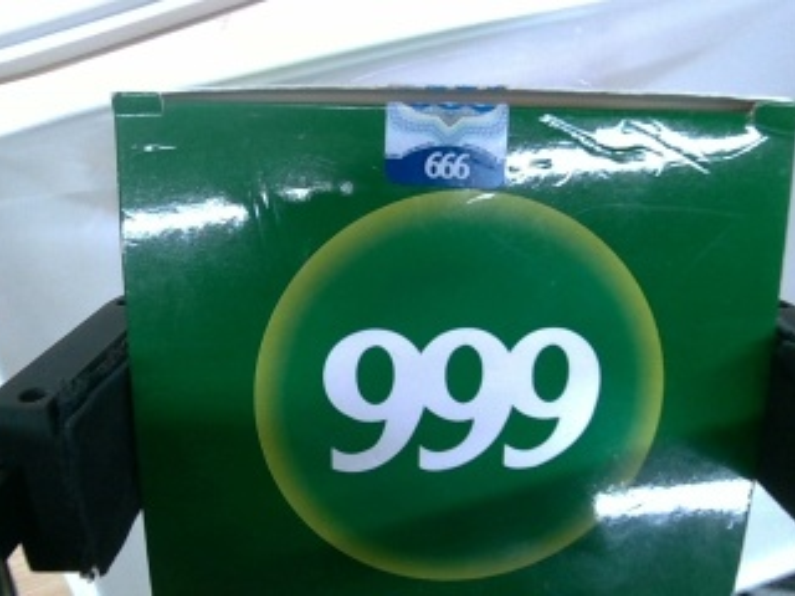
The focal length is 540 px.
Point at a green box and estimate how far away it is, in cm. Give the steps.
Location: (453, 274)
Edge pixels: (130, 342), (768, 342)
Size in the image = 768 − 130 = 638 px
Actual size ≈ 8.8 cm
Distance from the camera = focal length × actual size / size in the image = 540 × 8.8 / 638 = 7.4 cm
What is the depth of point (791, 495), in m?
0.076
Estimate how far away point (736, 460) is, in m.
0.078
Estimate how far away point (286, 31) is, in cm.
22.3
